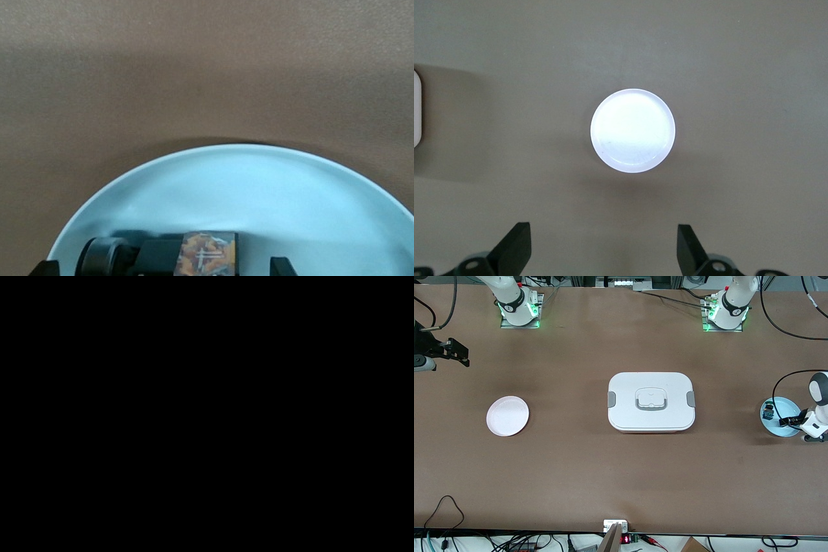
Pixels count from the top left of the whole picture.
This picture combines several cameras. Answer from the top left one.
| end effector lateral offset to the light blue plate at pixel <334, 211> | right: 74 mm |
